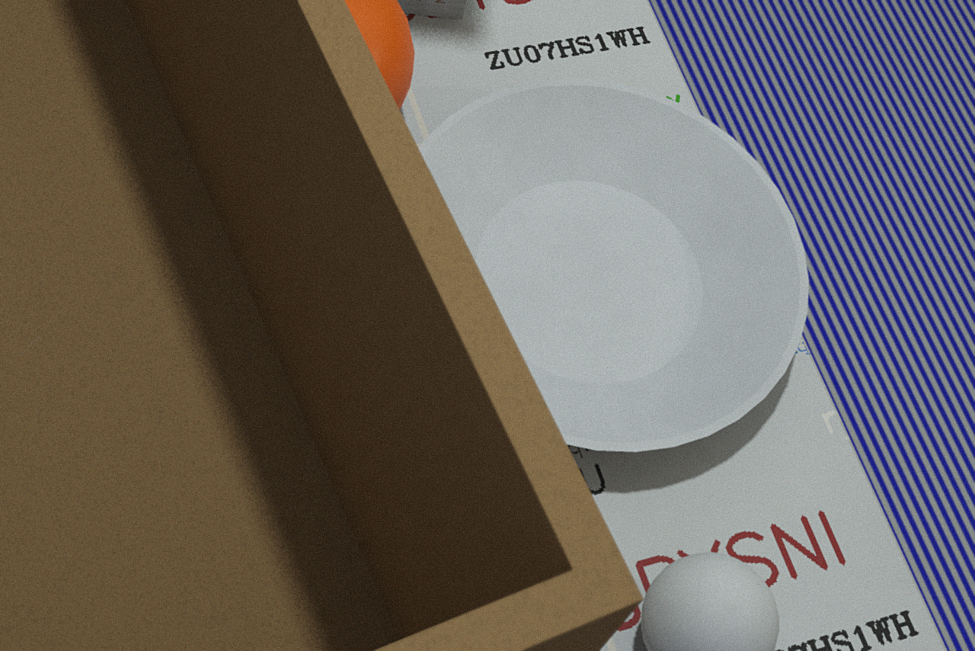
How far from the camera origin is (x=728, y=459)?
1.549 feet

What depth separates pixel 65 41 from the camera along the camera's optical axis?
50.2cm

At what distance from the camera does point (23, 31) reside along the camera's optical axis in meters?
0.502

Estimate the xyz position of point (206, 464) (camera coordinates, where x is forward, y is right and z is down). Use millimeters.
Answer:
(440, -85, 42)

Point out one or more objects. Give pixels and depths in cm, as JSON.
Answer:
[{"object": "plate", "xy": [626, 256], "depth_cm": 49.7}]

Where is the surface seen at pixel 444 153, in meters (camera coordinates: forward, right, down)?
(0.487, -0.014, -0.057)

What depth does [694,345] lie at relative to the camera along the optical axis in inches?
19.05

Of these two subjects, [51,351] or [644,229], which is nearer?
[51,351]

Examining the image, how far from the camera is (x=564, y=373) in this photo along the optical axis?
1.551ft

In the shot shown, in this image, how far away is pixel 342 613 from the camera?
42.5 cm

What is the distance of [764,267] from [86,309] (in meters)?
0.222

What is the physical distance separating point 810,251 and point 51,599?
1361mm

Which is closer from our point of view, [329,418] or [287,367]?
[329,418]

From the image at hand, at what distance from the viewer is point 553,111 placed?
505 millimetres

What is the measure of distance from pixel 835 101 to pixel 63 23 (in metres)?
1.409

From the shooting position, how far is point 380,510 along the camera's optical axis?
0.394m

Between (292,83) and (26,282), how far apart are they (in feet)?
0.524

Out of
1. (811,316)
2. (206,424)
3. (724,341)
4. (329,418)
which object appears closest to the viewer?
(329,418)
